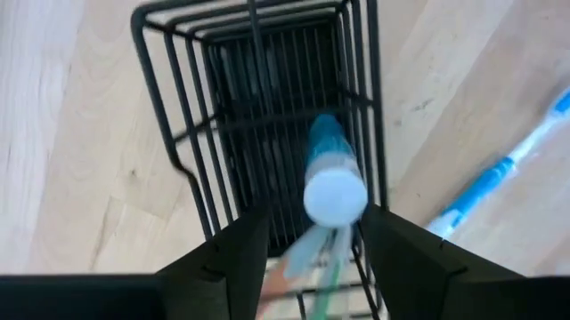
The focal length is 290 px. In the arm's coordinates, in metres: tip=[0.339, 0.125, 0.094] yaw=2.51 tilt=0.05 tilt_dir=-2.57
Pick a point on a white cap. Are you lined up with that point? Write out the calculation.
White cap: at (335, 196)
Spot straight below the gripper: (301, 154)
Error right in the picture ≈ 0.005 m
Error up in the picture ≈ 0.014 m (measured parallel to the ground, though from here the point appears below the landing spot)
Picture right, in the arm's axes = (cos(yaw), sin(yaw)) = (cos(2.51), sin(2.51)) = (-0.807, 0.590)
Picture up, in the arm's axes = (-sin(yaw), cos(yaw)) = (-0.590, -0.807)
Move = error right * picture right + error up * picture up = 0.005 * (-0.807, 0.590) + 0.014 * (-0.590, -0.807) = (-0.012, -0.008) m
Goal = tip + move = (0.339, 0.125) + (-0.012, -0.008) = (0.327, 0.117) m
Distance to move = sqrt((-0.012)^2 + (-0.008)^2) = 0.014 m
Lined up (within 0.02 m)? 0.014 < 0.02, so yes
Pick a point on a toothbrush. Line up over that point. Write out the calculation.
Toothbrush: at (443, 225)
Spot straight below the gripper: (301, 154)
Error right in the picture ≈ 0.103 m
Error up in the picture ≈ -0.052 m
Picture right, in the arm's axes = (cos(yaw), sin(yaw)) = (cos(2.51), sin(2.51)) = (-0.807, 0.590)
Picture up, in the arm's axes = (-sin(yaw), cos(yaw)) = (-0.590, -0.807)
Move = error right * picture right + error up * picture up = 0.103 * (-0.807, 0.590) + (-0.052) * (-0.590, -0.807) = (-0.052, 0.103) m
Goal = tip + move = (0.339, 0.125) + (-0.052, 0.103) = (0.287, 0.228) m
Distance to move = sqrt((-0.052)^2 + 0.103^2) = 0.115 m
Lined up already (within 0.02 m)? 0.115 >= 0.02, so no
